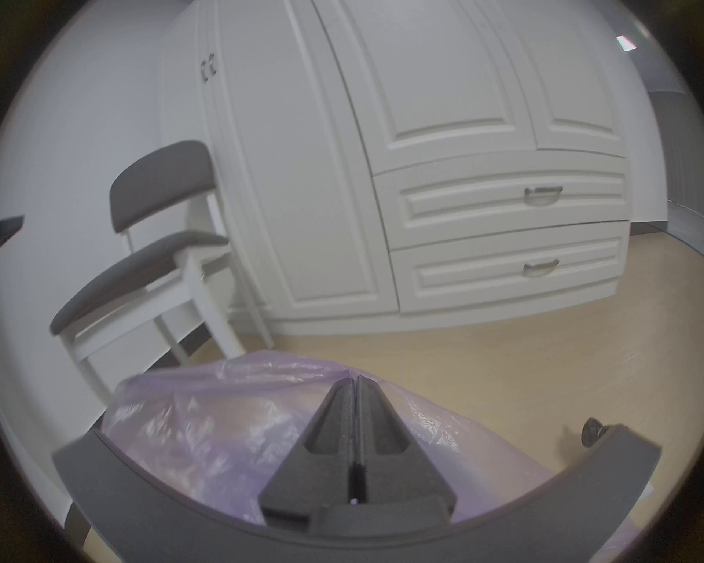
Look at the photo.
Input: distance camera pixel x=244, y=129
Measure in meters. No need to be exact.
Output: 0.41 m
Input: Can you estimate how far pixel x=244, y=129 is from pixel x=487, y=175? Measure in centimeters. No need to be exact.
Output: 64 cm
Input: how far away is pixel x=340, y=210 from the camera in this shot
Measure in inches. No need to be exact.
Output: 18 in
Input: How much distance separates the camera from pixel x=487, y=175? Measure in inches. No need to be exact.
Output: 13 in
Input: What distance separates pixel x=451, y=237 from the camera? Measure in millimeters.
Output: 411 mm
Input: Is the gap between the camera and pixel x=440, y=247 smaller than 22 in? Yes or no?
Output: yes
